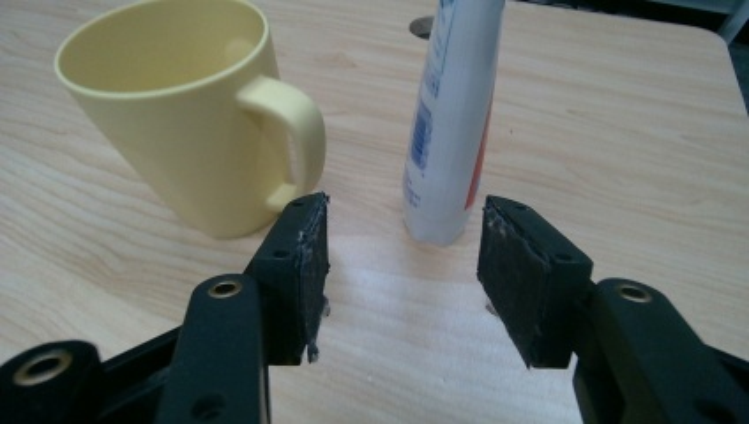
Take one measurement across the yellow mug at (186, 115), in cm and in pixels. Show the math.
Actual size ≈ 7.9 cm
Opposite edges: (128, 160), (273, 50)
Apparent size = √((273 - 128)² + (160 - 50)²) = 182 px
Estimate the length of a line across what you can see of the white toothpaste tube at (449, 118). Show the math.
Actual size ≈ 2.9 cm
Opposite edges: (416, 113), (486, 125)
Apparent size = √((486 - 416)² + (125 - 113)²) = 71 px
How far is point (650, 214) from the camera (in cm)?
22.2
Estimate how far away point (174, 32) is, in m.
0.20
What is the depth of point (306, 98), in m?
0.15
